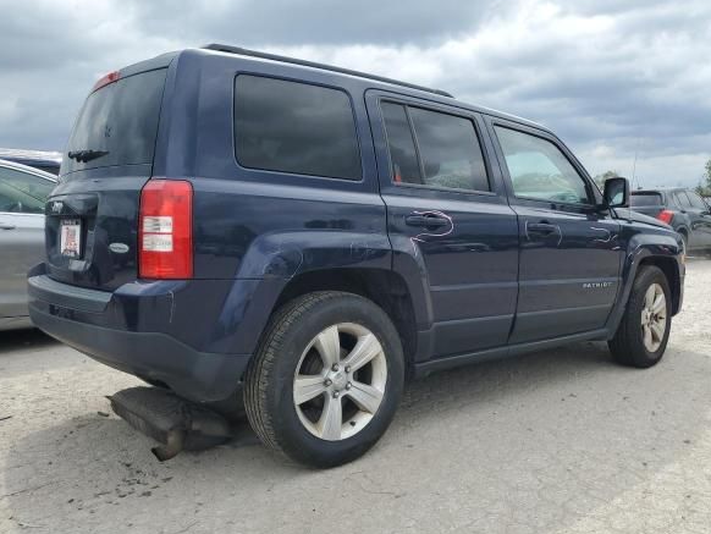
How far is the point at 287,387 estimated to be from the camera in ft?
9.28

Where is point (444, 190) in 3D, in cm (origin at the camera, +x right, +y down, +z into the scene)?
(49, -42, 358)

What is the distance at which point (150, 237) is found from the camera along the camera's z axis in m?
2.60

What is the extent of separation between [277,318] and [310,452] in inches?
24.7

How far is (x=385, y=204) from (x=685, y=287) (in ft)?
27.7

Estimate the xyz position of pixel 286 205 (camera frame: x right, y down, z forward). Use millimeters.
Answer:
(-299, -265, 2832)

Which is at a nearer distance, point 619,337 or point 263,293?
point 263,293

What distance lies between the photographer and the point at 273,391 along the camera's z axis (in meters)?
2.79

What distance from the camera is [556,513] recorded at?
2.64m

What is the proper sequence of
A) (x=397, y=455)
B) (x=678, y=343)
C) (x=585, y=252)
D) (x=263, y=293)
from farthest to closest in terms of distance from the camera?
(x=678, y=343) > (x=585, y=252) > (x=397, y=455) > (x=263, y=293)

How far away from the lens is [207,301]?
2639 mm

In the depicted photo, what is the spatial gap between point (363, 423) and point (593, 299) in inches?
85.5

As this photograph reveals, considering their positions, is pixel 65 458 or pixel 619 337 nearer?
pixel 65 458

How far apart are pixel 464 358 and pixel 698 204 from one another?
1349 cm

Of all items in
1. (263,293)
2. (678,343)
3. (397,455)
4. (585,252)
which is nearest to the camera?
(263,293)

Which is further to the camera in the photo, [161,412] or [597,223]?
[597,223]

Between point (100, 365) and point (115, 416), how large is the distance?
3.95 feet

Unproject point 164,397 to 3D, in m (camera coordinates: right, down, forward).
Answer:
(-0.99, 0.67, 3.37)

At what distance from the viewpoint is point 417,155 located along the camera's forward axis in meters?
3.54

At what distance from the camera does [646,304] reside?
4996mm

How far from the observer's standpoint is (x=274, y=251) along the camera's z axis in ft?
9.06

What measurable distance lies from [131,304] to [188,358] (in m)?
0.31

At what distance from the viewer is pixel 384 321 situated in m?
3.17
